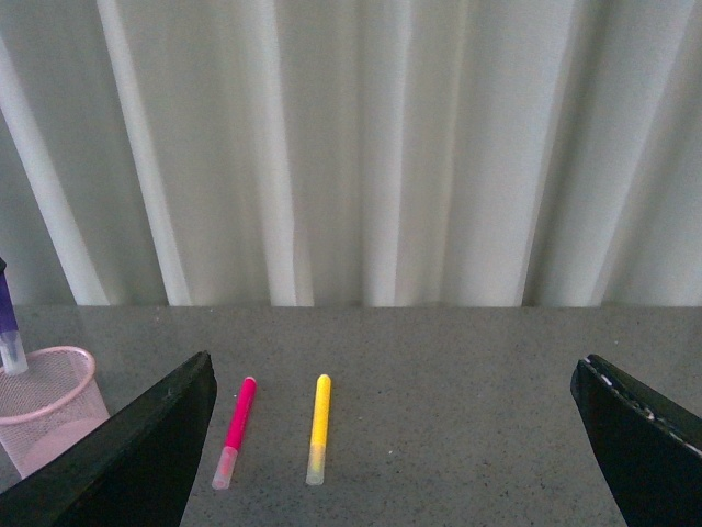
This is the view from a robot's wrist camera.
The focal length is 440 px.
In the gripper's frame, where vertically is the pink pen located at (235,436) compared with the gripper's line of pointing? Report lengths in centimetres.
Around 29.0 cm down, I think.
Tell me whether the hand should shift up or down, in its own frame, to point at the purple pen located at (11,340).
To aim directly at the purple pen located at (11,340), the end effector must shift, in its own frame, down.
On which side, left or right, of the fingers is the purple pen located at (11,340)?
left
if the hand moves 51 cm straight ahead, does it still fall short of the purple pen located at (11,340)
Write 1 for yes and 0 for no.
0
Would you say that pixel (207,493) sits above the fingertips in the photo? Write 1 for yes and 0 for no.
0.
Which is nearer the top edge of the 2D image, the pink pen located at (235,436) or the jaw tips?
The jaw tips are closer to the top edge than the pink pen located at (235,436).
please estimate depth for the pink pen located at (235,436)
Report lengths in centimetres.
The camera is 43.1 cm from the pink pen located at (235,436).
